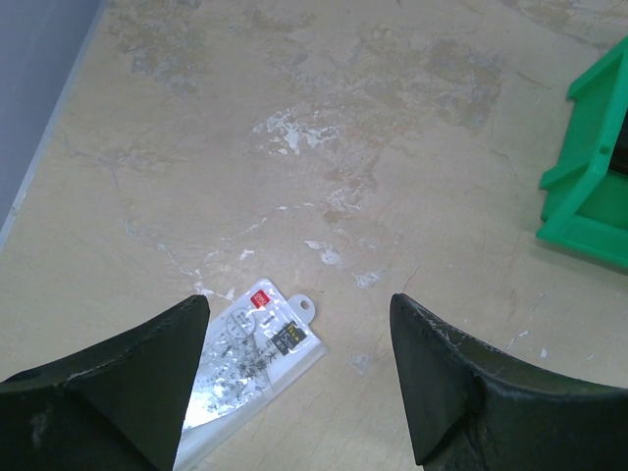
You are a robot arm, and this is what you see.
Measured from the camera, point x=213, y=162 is 348 millimetres away.
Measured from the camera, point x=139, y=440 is 89 millimetres away.
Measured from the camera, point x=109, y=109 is 360 millimetres away.
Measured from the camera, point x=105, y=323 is 329 millimetres away.
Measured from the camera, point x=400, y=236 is 331 millimetres away.
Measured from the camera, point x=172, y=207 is 342 millimetres away.
